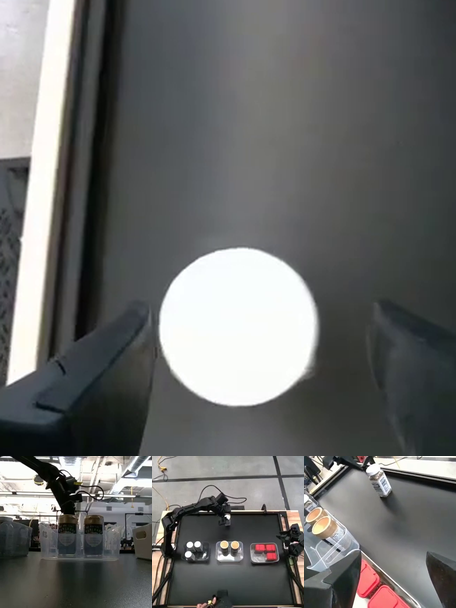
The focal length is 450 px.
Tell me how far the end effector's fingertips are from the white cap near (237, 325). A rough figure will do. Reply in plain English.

2 centimeters in a straight line.

